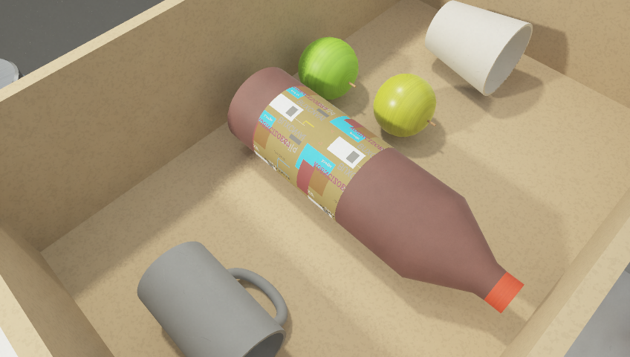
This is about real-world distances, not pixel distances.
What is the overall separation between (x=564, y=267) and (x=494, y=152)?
0.14 metres

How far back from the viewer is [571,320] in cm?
24.9

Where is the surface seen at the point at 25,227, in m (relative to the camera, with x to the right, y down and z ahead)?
(-0.268, 0.045, 0.440)

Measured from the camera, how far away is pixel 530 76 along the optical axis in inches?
23.07

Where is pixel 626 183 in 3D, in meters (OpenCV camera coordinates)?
(0.323, 0.005, 0.492)

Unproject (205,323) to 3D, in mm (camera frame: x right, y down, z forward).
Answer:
(-81, 106, 349)

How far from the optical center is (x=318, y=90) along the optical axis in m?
0.54

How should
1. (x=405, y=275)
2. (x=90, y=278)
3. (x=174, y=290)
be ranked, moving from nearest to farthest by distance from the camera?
(x=174, y=290) → (x=405, y=275) → (x=90, y=278)

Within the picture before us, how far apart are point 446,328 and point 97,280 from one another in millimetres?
325

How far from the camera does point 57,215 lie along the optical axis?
0.46m

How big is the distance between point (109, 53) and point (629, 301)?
50.2 centimetres

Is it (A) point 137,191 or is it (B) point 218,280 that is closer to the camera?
(B) point 218,280

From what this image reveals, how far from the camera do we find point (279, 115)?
45.0cm

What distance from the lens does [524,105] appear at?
1.834 feet

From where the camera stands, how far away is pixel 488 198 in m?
0.49

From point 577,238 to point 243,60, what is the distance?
38.6 cm

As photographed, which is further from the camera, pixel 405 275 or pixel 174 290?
pixel 405 275

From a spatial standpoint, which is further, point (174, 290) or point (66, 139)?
point (66, 139)

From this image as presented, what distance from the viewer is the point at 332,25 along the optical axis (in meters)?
0.60

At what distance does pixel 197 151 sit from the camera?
537 millimetres

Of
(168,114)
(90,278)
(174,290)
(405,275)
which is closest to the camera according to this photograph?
(174,290)

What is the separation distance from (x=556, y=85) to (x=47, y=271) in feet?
1.93

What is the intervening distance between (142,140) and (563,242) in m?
0.43
